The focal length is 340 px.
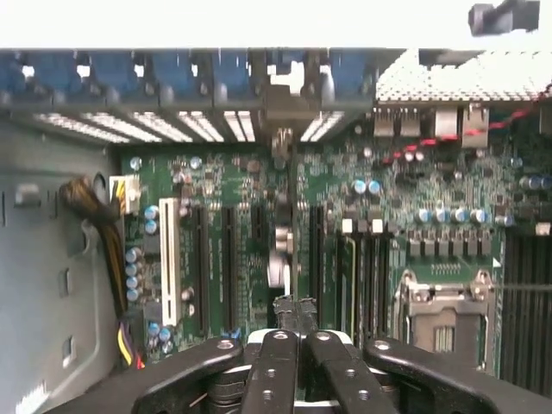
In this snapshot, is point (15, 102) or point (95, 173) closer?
point (15, 102)

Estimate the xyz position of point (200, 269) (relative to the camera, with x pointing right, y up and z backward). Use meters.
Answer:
(-0.052, -0.041, -0.239)

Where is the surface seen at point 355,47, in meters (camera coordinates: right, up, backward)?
(0.021, 0.043, -0.089)

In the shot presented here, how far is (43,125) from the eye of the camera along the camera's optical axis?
156mm

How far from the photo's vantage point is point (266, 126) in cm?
17.1

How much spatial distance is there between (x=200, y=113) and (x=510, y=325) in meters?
0.264

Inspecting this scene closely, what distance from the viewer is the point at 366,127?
0.229 meters

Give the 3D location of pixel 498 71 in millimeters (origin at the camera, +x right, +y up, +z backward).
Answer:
(100, 63, -150)

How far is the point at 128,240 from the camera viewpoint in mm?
239

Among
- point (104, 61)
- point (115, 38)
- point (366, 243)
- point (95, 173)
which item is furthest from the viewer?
point (366, 243)

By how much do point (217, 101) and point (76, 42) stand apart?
0.052 meters

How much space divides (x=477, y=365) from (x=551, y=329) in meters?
0.062

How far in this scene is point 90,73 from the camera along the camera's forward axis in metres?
0.122

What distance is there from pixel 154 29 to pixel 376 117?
16.7cm

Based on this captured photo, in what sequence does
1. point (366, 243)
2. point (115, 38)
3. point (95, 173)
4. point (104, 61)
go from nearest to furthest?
point (115, 38), point (104, 61), point (95, 173), point (366, 243)

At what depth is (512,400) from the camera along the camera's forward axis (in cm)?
7.6

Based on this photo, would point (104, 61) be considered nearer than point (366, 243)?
Yes

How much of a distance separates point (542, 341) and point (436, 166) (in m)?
0.155

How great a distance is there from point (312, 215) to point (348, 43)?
15.7 cm

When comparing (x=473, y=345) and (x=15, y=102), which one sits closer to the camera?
(x=15, y=102)

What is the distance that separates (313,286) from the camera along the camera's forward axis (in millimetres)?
242

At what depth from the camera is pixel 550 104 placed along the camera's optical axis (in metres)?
0.210

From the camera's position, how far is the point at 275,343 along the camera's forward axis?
10.5 cm
